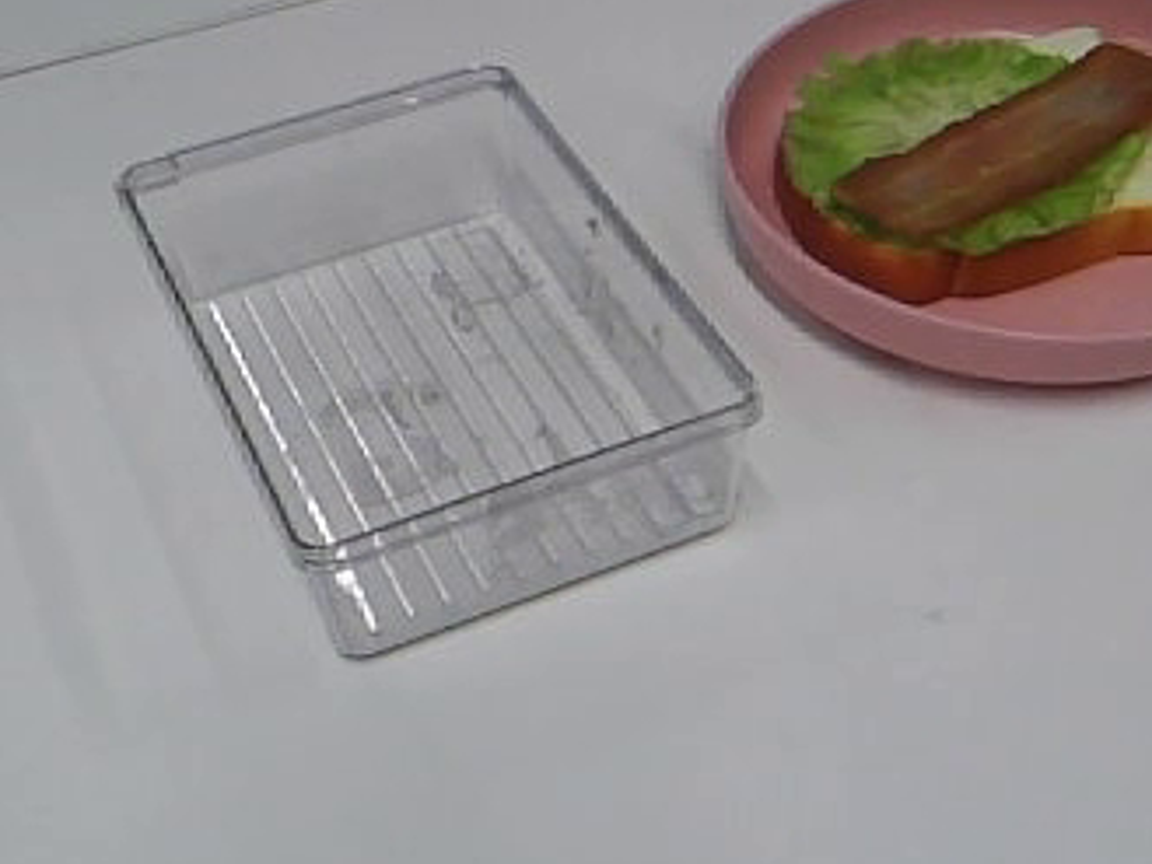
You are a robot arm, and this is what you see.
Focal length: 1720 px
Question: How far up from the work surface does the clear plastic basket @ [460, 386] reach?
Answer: It stands 4.9 centimeters high.

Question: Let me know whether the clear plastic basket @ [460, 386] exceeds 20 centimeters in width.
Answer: no

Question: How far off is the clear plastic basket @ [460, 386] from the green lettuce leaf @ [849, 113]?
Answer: Best guess: 16.7 centimeters.

